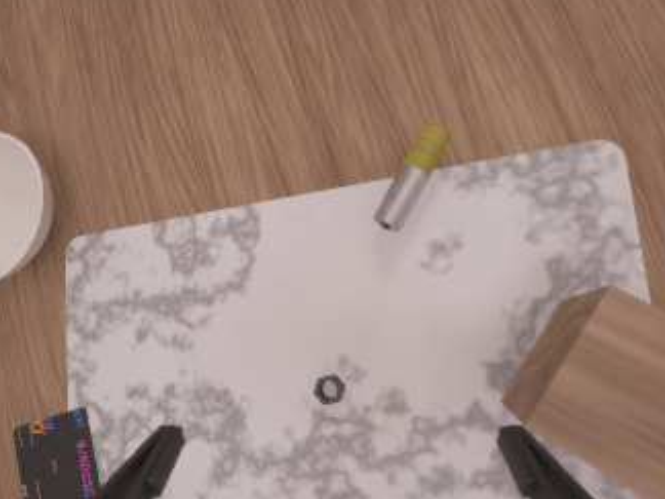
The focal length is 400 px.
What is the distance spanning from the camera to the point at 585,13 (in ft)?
0.656

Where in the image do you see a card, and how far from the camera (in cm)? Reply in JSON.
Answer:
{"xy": [56, 473], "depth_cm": 21.6}

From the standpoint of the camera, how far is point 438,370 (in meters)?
0.177

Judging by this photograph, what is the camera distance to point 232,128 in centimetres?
23.7

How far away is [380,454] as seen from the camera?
0.575 ft

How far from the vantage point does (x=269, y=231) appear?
0.215m

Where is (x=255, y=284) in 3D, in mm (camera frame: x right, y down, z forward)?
(-40, 20, 210)

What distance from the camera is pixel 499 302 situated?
17.8 centimetres

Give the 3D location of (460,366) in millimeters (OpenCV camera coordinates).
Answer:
(58, 54, 175)

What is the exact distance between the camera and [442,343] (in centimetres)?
18.0

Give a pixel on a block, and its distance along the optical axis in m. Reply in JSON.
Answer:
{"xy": [645, 397], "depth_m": 0.113}

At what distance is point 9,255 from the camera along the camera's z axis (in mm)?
252

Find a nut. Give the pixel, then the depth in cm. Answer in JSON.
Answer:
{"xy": [321, 393], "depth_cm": 18.4}

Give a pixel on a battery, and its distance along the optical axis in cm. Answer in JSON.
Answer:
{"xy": [413, 175], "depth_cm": 18.6}
